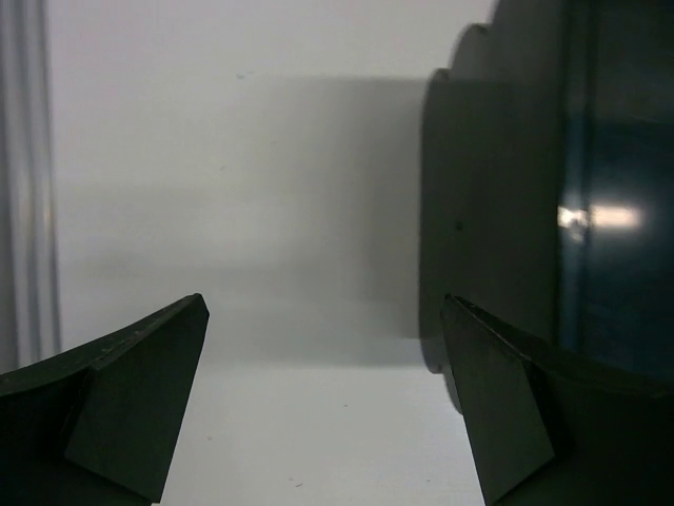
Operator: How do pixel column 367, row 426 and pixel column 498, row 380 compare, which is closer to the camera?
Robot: pixel column 498, row 380
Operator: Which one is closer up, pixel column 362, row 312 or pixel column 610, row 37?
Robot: pixel column 610, row 37
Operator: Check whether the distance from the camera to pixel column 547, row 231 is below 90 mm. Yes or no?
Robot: no
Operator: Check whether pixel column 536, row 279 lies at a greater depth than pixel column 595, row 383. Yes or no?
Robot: yes
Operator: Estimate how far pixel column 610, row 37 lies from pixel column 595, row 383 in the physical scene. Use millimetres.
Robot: 104 mm
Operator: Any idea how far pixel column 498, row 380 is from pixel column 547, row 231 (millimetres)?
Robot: 52 mm
